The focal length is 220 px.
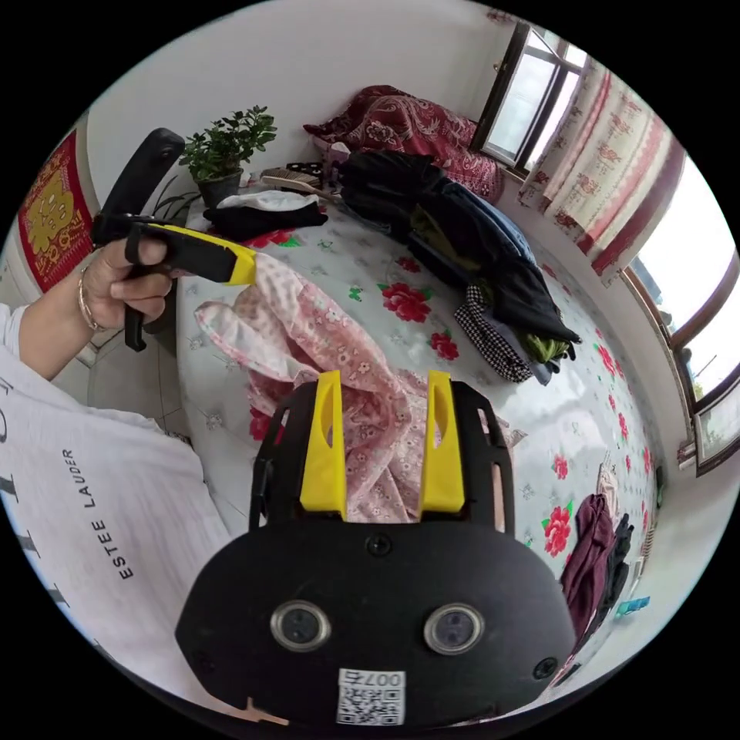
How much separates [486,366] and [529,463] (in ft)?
0.770

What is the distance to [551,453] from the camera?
1.266ft

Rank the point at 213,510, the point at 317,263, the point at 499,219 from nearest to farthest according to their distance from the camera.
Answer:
1. the point at 213,510
2. the point at 499,219
3. the point at 317,263

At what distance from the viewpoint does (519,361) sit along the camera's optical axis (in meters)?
0.385

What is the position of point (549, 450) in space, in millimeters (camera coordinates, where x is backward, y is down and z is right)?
(-388, 170, 418)

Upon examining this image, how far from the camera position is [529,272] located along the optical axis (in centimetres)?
35.0

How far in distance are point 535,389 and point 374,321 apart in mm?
433

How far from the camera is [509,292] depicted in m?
0.352

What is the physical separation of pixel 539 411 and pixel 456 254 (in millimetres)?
418

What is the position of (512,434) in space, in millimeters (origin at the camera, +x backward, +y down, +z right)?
(-376, 115, 289)

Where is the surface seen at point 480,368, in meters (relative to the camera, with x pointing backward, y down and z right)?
(-0.440, -0.019, 0.242)

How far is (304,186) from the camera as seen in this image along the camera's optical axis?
1.981 ft

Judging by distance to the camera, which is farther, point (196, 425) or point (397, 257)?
point (397, 257)

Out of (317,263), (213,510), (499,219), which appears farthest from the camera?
(317,263)

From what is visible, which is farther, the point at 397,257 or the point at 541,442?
the point at 397,257

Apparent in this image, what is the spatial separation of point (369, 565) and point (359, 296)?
1.556ft

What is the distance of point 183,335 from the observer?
0.327 metres

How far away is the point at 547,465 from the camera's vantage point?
1.219 ft

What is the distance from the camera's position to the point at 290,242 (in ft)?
1.636

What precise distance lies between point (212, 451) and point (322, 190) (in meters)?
0.899

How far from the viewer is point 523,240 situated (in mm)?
371

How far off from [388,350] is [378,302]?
0.125 meters

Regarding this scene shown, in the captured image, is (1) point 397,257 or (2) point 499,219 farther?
(1) point 397,257
